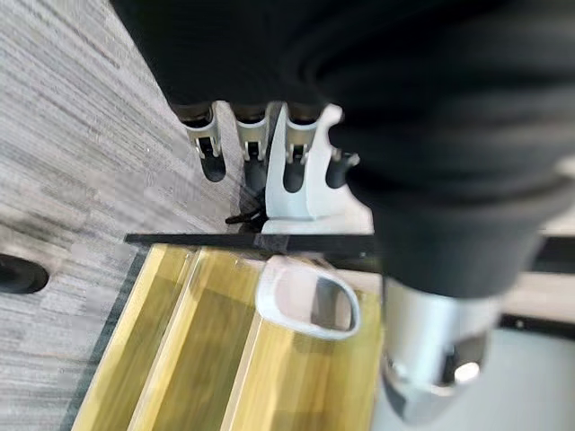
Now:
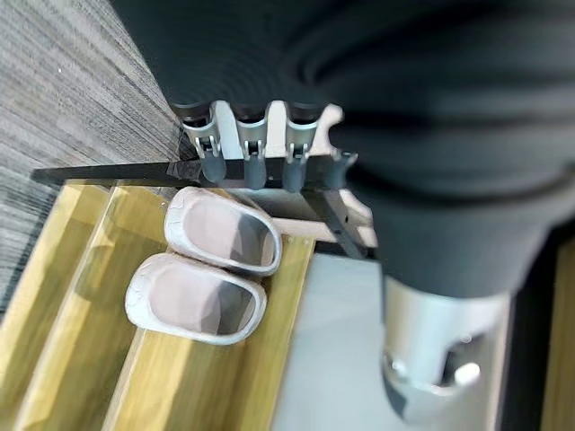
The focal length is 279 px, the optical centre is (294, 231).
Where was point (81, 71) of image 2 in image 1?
[164, 148]
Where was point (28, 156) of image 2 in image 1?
[123, 223]
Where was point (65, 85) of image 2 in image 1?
[152, 162]
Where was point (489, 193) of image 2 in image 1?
on the gripper
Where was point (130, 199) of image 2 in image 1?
[212, 261]
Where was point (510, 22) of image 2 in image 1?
on the gripper
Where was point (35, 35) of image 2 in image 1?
[130, 124]
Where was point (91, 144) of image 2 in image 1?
[170, 208]
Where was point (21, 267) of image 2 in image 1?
[111, 319]
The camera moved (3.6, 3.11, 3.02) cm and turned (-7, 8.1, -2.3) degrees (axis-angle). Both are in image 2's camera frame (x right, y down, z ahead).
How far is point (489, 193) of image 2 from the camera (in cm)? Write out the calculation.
Same point in image 1: it moves with the camera, so can't triangulate
Depth ≈ 5.0 cm
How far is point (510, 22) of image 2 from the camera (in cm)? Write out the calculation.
Same point in image 1: it moves with the camera, so can't triangulate
Depth ≈ 3.5 cm
